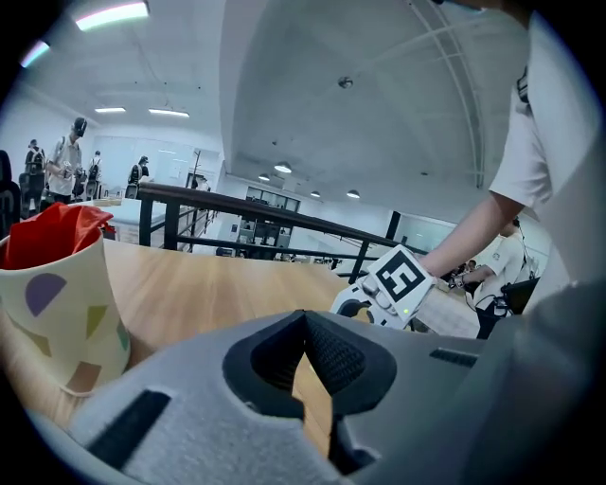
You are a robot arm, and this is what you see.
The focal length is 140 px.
camera to the surface at (246, 170) distance pls
Tell me briefly. Answer: 5.96 m from the camera.
camera to the surface at (202, 144) distance pls
Tell me briefly. Answer: 3.48 m from the camera.
camera to the surface at (227, 204) distance pls
Tell me briefly. Answer: 0.63 m from the camera.
camera to the surface at (256, 137) distance pls
Tell me briefly. Answer: 3.95 m from the camera.
camera to the surface at (310, 236) distance pls
Tell me briefly. Answer: 7.24 m from the camera.
camera to the surface at (352, 125) distance pls
Tell me briefly. Answer: 2.75 m from the camera.
